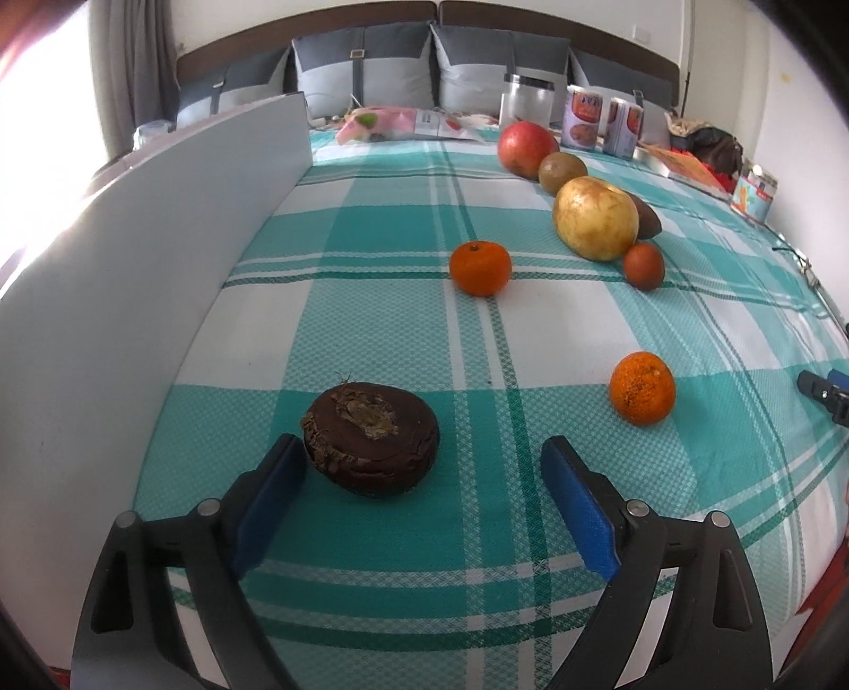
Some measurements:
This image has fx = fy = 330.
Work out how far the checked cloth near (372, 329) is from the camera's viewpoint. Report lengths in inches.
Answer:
6.2 inches
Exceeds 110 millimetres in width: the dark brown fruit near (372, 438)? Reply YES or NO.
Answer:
NO
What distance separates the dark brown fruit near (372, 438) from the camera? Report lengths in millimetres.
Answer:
97 millimetres
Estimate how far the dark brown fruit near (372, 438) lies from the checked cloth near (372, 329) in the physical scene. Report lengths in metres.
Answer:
0.071 metres
